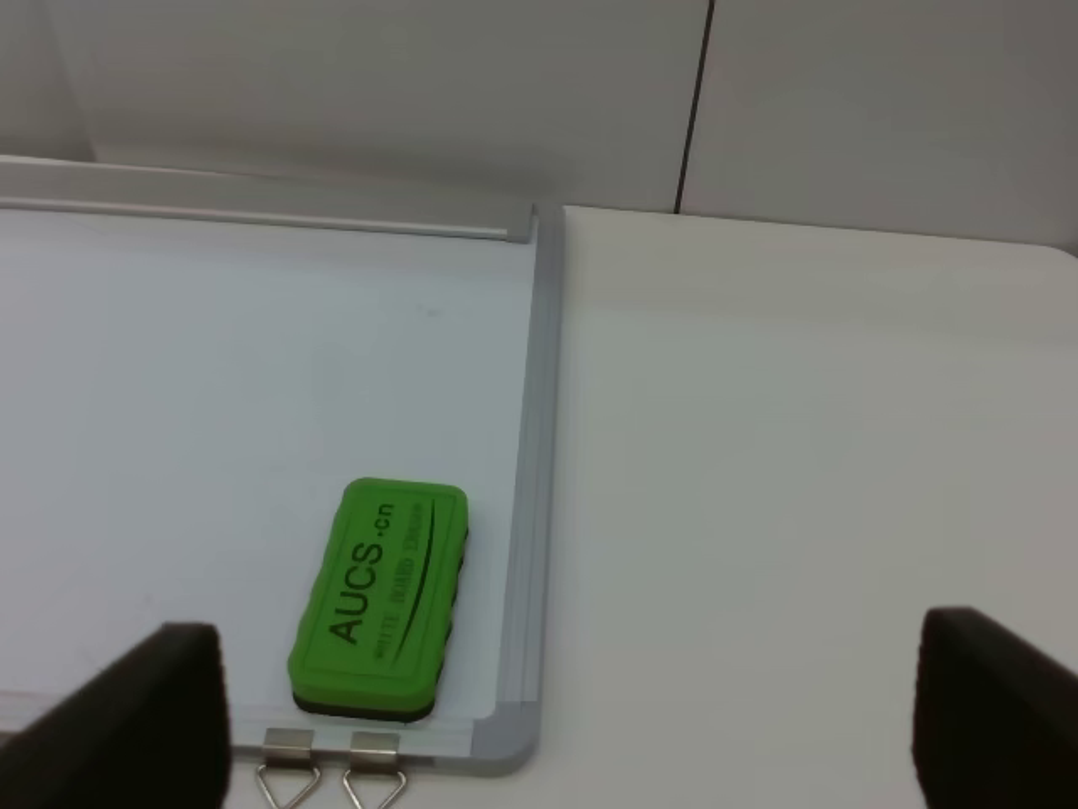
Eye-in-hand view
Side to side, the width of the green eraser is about 5.9 centimetres.
